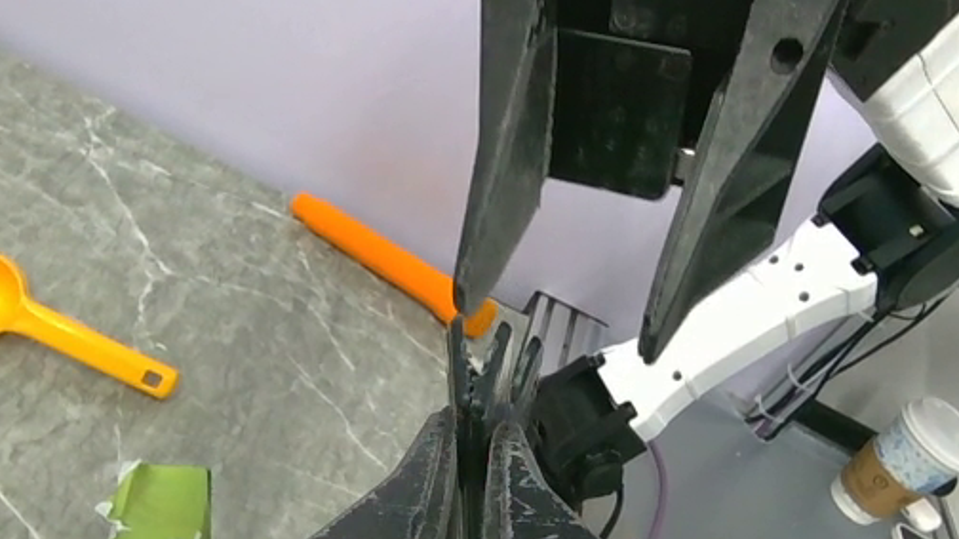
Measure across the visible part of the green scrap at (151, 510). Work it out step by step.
Real size ≈ 4.0 cm
Endpoints: (109, 508), (210, 513)
Apparent size = √((210 − 109)² + (513 − 508)²) = 101 px
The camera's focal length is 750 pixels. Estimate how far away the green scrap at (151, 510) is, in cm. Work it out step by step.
Depth = focal length × real size ÷ apparent size = 750 × 4.0 ÷ 101 = 29.7 cm
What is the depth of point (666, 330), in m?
0.18
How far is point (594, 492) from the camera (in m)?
0.55
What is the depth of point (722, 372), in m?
0.52
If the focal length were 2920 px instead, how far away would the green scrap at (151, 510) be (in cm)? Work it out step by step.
Depth = focal length × real size ÷ apparent size = 2920 × 4.0 ÷ 101 = 115.6 cm
